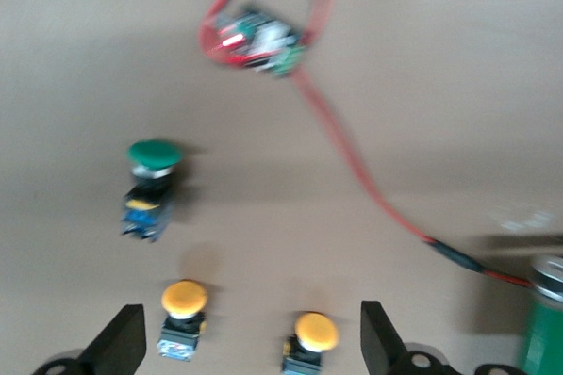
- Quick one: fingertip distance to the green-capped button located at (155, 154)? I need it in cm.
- around 16.7 cm
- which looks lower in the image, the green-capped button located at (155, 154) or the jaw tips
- the jaw tips
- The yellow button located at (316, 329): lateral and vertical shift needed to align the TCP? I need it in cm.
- right by 4.6 cm / down by 10.2 cm
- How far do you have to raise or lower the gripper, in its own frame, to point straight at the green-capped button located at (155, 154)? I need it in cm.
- up by 6.6 cm
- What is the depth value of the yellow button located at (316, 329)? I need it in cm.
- around 34.6 cm
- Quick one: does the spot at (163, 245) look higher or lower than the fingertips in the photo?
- higher
